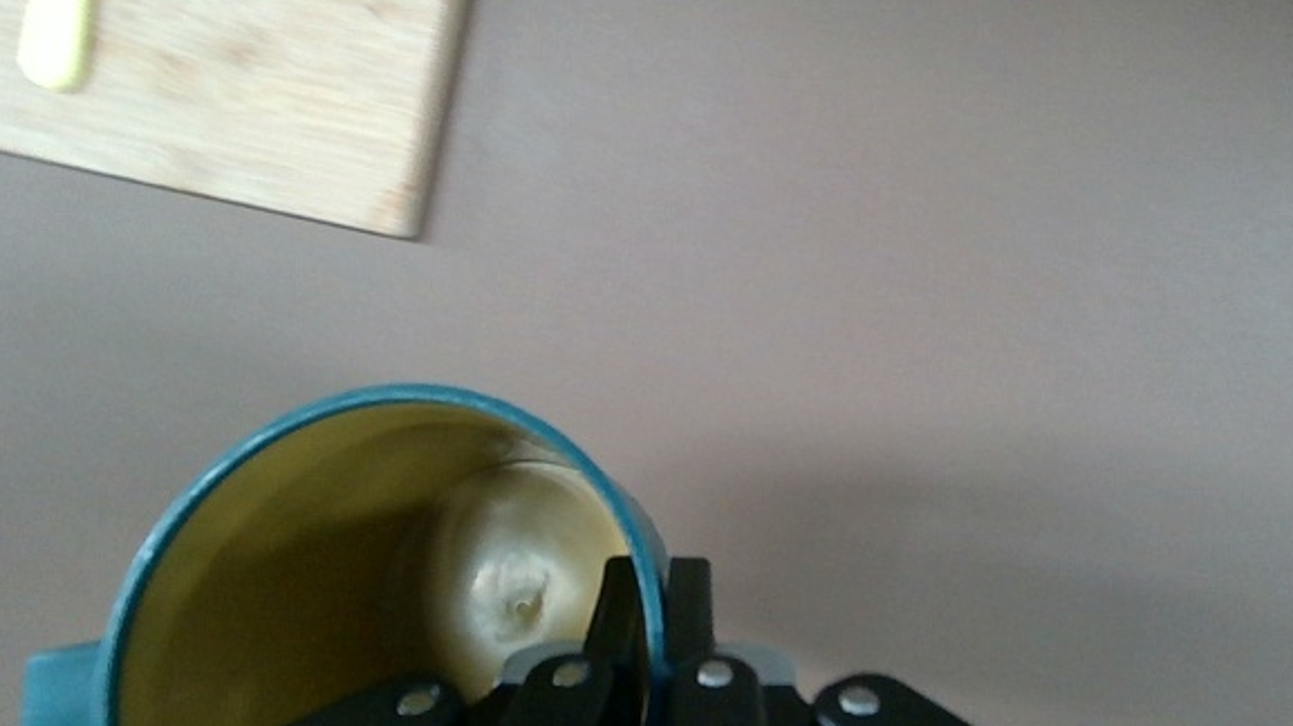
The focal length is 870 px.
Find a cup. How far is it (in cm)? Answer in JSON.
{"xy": [406, 527], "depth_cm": 20.8}
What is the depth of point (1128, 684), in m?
0.357
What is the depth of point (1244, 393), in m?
0.351
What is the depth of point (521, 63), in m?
0.369
